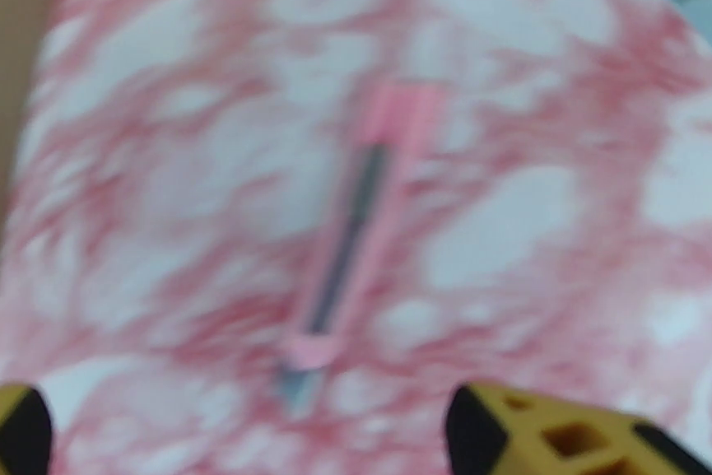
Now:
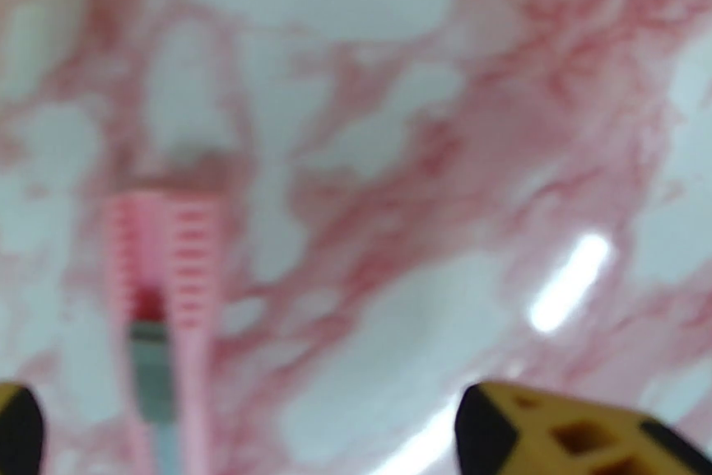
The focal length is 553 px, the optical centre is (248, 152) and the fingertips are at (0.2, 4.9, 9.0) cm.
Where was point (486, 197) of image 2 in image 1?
[570, 138]
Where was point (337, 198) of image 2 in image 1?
[497, 117]
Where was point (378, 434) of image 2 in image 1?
[488, 272]
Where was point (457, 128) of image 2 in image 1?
[561, 101]
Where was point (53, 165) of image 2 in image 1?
[338, 62]
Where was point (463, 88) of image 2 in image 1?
[567, 85]
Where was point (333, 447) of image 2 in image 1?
[457, 277]
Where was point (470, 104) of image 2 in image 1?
[569, 93]
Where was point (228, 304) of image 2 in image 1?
[423, 161]
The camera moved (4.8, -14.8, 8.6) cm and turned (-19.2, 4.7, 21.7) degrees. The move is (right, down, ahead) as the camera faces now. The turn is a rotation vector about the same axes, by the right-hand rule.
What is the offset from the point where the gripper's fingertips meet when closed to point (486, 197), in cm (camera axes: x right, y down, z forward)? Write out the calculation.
Match in image 1: (570, 138)
Lens distortion: too large to triangulate
Depth by eye ≈ 13.4 cm
Right of the camera ≈ 6.2 cm
Down from the camera ≈ 1.2 cm
From the fingertips = (right, down, depth) - fingertips = (6.2, 1.2, 13.4) - (0.2, 4.9, 9.0) = (6.0, -3.7, 4.4) cm
Between the fingers? no
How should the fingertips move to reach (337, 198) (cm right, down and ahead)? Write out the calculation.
Match in image 1: (497, 117)
Lens distortion: small
With the camera's turn undone = (497, 117) rotated by (19.2, -4.7, -21.7) degrees = (400, -164)
Shift in y = -164 - 198 = -362 px
Pixels from centre = -164 - 152 = -316 px
Depth = (focal length · move down - pixels from centre · move ahead) / shift = (553 · (-14.8) - (-316) · 8.6) / (-362) = (-8184.4 - (-2717.6)) / (-362) = -5466.8 / (-362) = 15.1 cm
Right of the camera = (x - centre x) · depth / focal length = (337 - 248) · 15.1 / 553 = 2.4 cm
Down from the camera = (y - centre y) · depth / focal length = (198 - 152) · 15.1 / 553 = 1.3 cm
From the fingertips = (right, down, depth) - fingertips = (2.4, 1.3, 15.1) - (0.2, 4.9, 9.0) = (2.2, -3.6, 6.1) cm
Between the fingers? no
